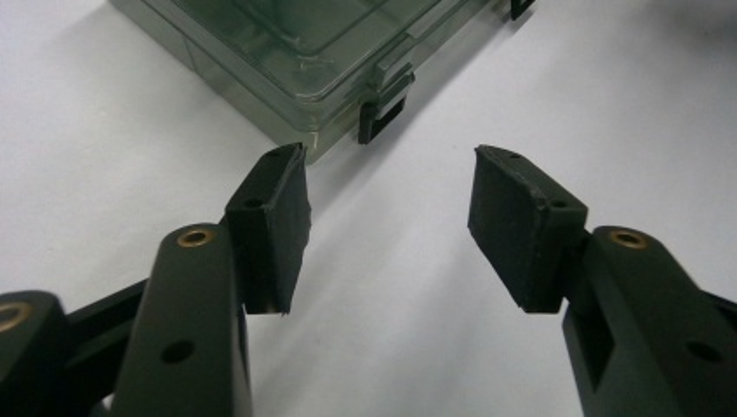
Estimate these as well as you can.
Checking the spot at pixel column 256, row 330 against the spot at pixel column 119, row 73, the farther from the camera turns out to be the spot at pixel column 119, row 73.
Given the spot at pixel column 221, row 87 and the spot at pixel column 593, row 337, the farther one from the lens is the spot at pixel column 221, row 87.
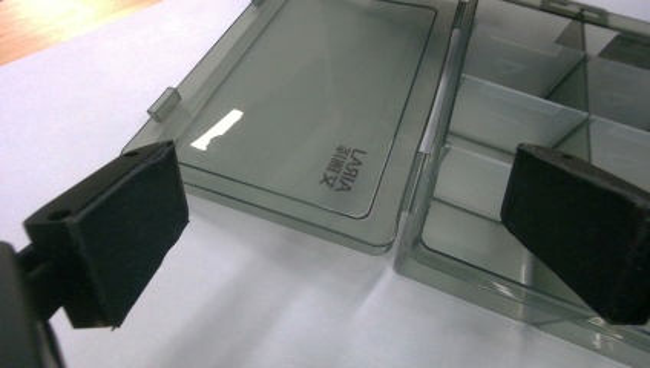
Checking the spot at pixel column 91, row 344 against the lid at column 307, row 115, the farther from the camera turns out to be the lid at column 307, row 115.
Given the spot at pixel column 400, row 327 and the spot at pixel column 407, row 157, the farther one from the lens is the spot at pixel column 407, row 157.
